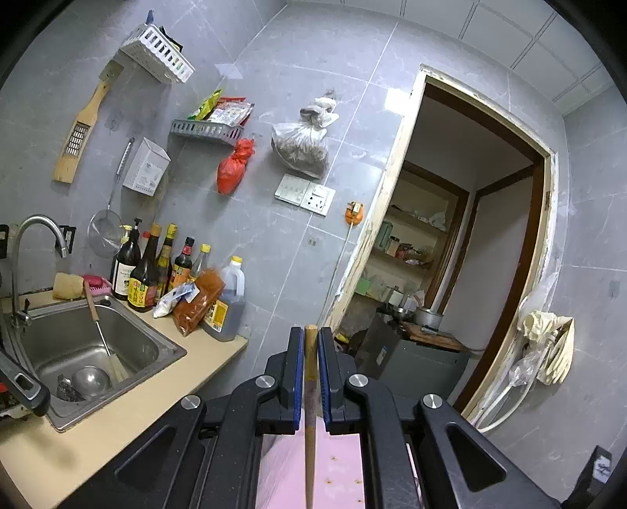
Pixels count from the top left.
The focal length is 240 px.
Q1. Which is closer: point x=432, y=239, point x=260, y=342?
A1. point x=260, y=342

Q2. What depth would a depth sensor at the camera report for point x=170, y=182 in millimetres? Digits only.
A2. 773

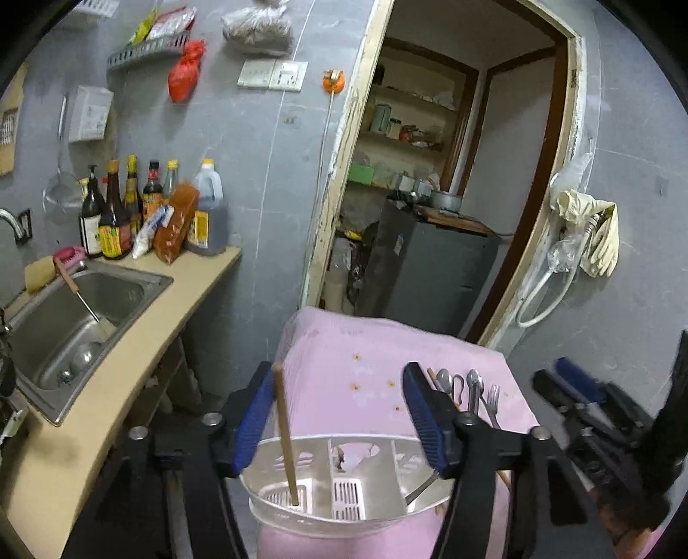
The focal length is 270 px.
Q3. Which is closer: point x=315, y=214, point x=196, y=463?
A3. point x=196, y=463

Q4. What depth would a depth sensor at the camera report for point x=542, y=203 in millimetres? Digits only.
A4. 676

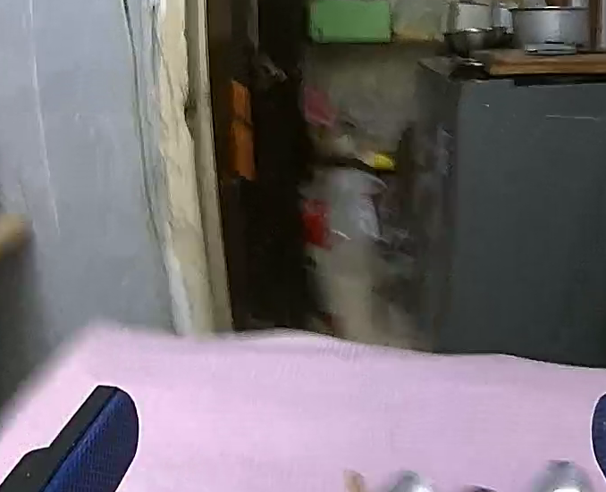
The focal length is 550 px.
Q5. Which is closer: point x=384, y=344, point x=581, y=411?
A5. point x=581, y=411

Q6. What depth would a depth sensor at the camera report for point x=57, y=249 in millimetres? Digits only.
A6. 697

